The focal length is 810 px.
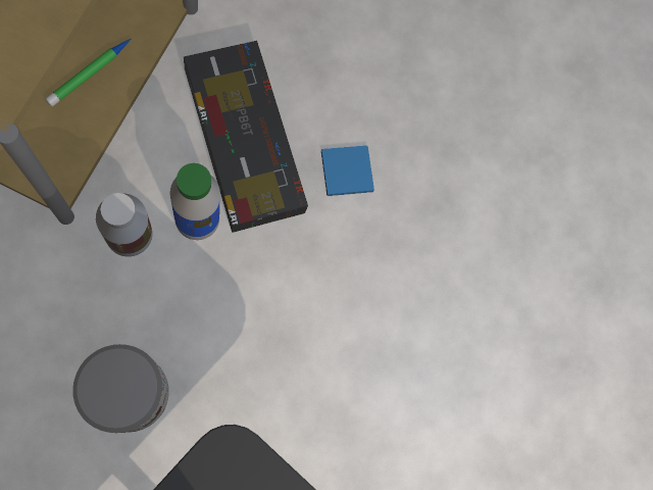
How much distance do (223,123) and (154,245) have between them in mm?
143

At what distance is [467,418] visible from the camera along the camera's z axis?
825mm

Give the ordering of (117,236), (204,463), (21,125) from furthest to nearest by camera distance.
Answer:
(21,125) → (117,236) → (204,463)

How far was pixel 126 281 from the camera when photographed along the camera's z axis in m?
0.809

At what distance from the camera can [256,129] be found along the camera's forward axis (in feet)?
2.719

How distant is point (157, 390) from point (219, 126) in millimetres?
284

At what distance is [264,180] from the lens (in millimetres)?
818

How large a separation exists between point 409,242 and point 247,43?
270 millimetres

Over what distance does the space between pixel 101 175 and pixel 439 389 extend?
1.345 ft

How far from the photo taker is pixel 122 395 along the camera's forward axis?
2.227 ft

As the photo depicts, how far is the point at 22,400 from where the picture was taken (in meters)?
0.771

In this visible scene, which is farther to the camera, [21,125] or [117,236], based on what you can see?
[21,125]

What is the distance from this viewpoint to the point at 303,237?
2.767 ft

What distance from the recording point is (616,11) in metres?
0.954

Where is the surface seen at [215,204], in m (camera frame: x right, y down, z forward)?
(-0.101, -0.037, 0.739)

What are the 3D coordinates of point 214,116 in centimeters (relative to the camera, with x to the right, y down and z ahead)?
(-11.4, -13.1, 82.6)

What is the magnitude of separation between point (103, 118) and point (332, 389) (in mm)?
362

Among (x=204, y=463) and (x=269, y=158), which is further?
(x=269, y=158)

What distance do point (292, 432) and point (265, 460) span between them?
32.2 cm

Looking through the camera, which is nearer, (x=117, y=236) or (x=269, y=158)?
(x=117, y=236)

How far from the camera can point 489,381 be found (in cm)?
83.6

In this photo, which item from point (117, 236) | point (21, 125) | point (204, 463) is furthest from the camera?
point (21, 125)

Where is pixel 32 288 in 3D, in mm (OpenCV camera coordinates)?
(-290, 43, 795)
